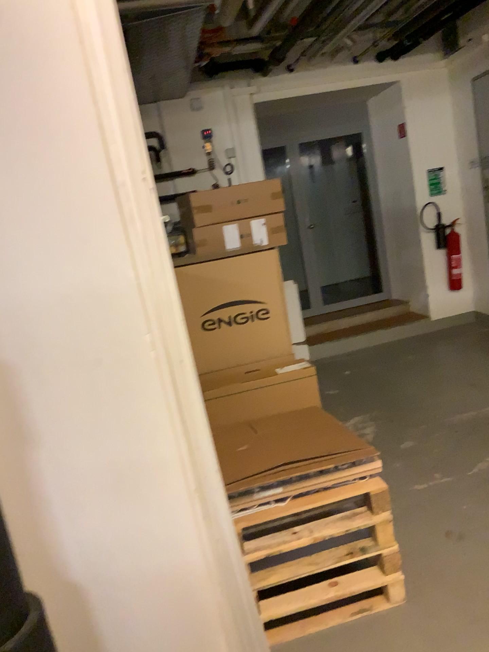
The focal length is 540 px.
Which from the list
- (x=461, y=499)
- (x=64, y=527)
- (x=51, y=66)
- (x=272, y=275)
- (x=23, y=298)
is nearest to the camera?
(x=51, y=66)

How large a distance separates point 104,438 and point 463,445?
274cm

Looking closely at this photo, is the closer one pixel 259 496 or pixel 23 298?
pixel 23 298

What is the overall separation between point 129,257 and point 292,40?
3.78m

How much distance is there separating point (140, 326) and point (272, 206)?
284 centimetres

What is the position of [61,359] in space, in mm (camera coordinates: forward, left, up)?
(1044, 349, -77)

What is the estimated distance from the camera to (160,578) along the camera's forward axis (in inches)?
44.8

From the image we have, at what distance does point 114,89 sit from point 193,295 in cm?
200

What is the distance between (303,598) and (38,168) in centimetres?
182

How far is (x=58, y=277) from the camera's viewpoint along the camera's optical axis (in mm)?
1001

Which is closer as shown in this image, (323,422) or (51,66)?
(51,66)

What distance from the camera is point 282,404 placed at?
2.73m

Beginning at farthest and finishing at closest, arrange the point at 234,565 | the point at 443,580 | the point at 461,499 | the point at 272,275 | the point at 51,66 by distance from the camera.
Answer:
1. the point at 272,275
2. the point at 461,499
3. the point at 443,580
4. the point at 234,565
5. the point at 51,66

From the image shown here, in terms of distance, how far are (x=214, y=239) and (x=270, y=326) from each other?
812 millimetres

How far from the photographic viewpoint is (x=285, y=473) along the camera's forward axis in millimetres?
1935

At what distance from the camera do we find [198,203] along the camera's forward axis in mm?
3691

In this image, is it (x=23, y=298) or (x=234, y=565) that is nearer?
(x=23, y=298)

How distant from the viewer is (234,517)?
6.38ft

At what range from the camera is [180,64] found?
411cm

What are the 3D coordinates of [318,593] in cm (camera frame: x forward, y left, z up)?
(207, -29, -104)

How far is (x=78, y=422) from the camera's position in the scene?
1073 millimetres

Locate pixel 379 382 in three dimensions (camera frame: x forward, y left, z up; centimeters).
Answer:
(458, -115, -53)

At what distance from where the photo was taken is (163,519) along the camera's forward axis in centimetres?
110
